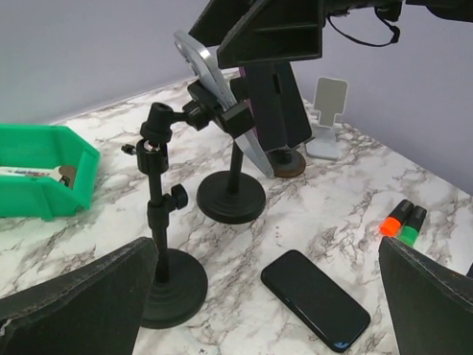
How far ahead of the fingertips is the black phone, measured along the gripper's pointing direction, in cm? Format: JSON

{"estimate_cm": 14.3}

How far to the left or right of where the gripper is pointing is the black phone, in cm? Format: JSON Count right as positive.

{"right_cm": 4.4}

